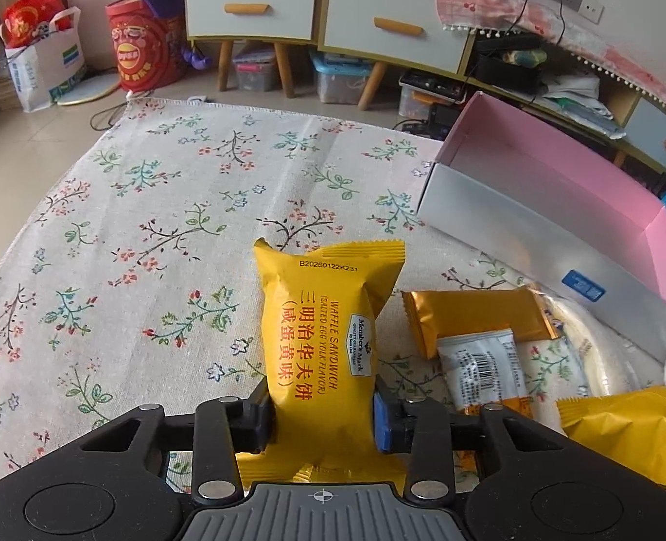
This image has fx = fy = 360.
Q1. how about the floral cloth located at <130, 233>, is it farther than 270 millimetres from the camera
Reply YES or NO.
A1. NO

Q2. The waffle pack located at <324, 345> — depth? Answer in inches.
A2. 5

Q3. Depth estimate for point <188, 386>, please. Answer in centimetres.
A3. 16

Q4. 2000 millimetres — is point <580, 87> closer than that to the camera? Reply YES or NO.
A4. YES

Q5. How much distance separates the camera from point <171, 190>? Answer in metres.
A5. 0.24

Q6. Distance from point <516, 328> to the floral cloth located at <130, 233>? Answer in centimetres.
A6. 25

